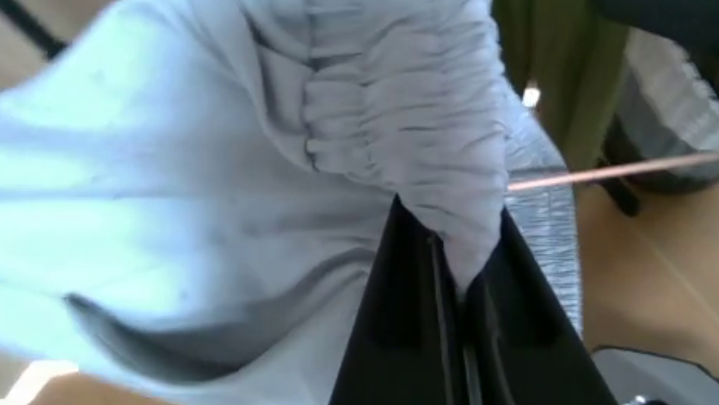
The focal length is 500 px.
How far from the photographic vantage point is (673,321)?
3.320ft

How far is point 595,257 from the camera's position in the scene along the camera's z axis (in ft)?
3.62

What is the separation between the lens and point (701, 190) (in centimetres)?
108.5

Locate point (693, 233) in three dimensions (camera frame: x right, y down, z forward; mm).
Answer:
(759, 70, 1076)

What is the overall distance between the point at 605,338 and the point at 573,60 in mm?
721

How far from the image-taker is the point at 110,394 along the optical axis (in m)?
1.31

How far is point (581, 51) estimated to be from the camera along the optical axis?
0.53m

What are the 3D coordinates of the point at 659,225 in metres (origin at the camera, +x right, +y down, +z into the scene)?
(0.691, 0.054, 1.100)

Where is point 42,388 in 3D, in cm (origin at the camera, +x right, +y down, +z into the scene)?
(-82.5, 48.8, 135.7)

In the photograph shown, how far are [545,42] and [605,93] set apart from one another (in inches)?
4.03

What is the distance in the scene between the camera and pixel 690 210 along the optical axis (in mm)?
1098

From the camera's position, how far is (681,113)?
2.671ft

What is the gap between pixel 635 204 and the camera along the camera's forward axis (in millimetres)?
1132

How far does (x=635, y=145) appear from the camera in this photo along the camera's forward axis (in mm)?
1050
